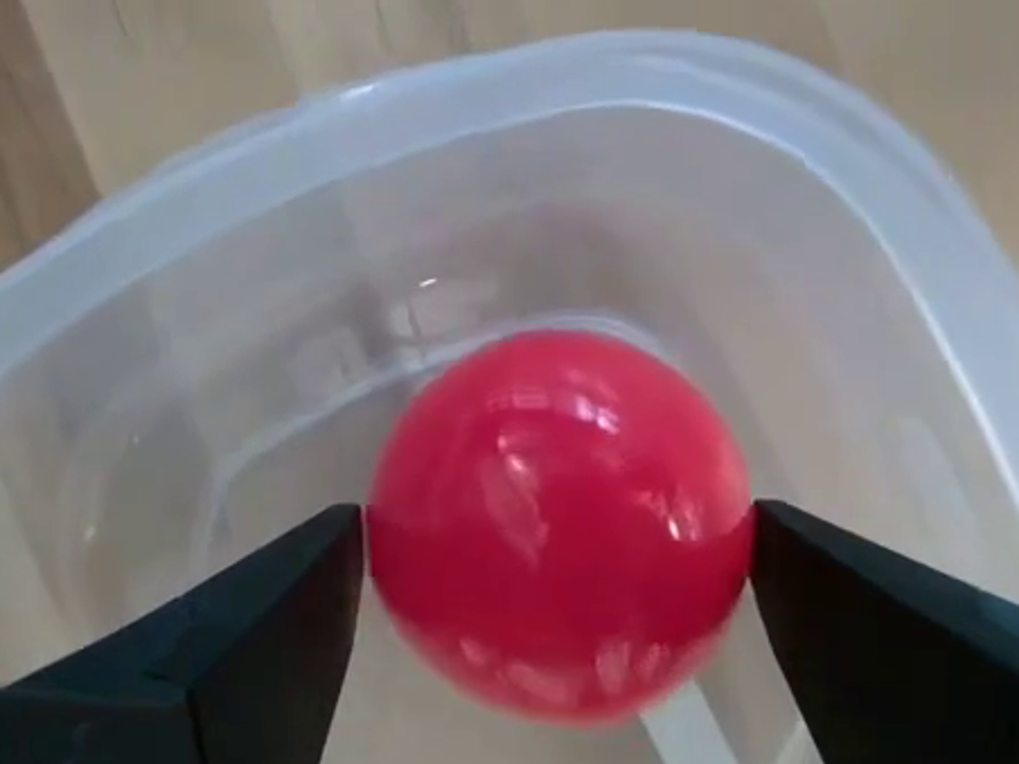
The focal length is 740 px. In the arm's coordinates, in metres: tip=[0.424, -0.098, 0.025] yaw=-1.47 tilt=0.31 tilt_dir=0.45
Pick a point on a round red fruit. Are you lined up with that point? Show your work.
Round red fruit: at (562, 530)
Where the gripper would land: (562, 535)
Offset right in the picture ≈ 0.001 m
Offset up in the picture ≈ 0.005 m
Picture right, in the arm's axes = (cos(yaw), sin(yaw)) = (cos(-1.47), sin(-1.47)) = (0.101, -0.995)
Picture up, in the arm's axes = (-sin(yaw), cos(yaw)) = (0.995, 0.101)
Move = offset right · picture right + offset up · picture up = 0.001 · (0.101, -0.995) + 0.005 · (0.995, 0.101) = (0.005, 0.000) m
Goal = tip + move = (0.424, -0.098) + (0.005, 0.000) = (0.429, -0.098) m
Distance to move = √(0.005² + 0.000²) = 0.005 m
Lined up (within 0.02 m)? 0.005 < 0.02, so yes
